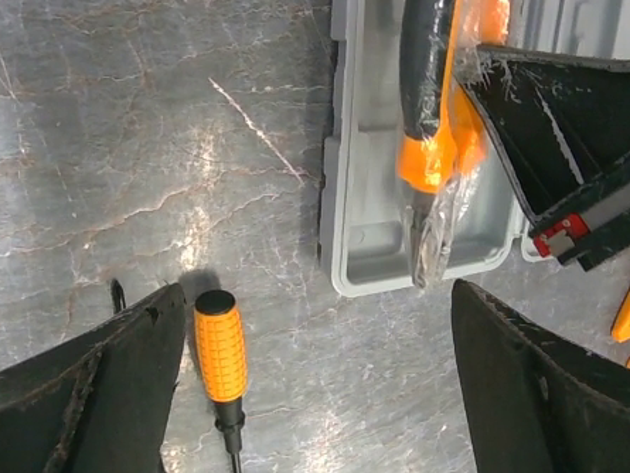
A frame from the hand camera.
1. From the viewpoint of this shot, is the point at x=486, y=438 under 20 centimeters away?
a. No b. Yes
b
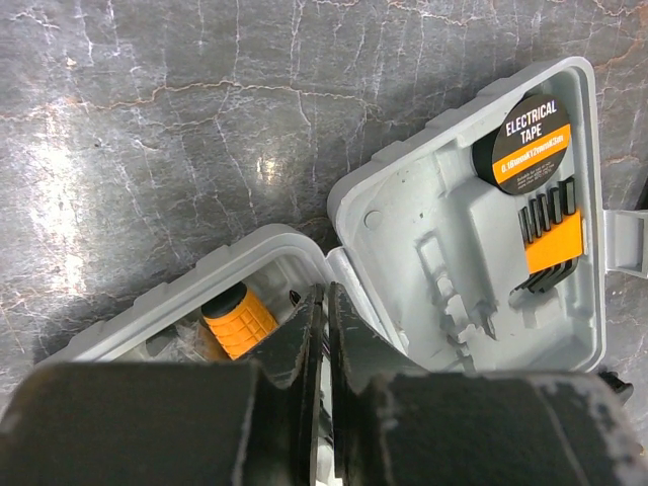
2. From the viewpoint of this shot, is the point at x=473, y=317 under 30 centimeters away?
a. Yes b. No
a
